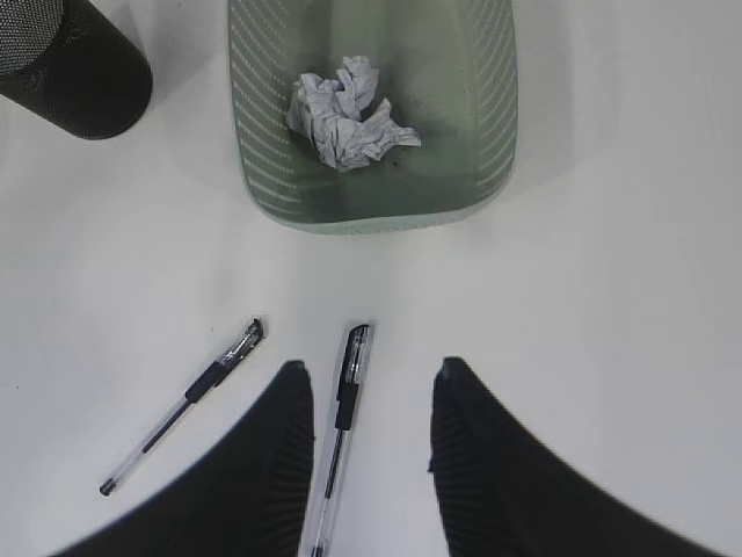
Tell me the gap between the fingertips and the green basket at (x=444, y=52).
32.2 cm
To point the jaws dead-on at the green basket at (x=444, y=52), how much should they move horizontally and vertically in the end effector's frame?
right: 5.9 cm, up: 3.8 cm
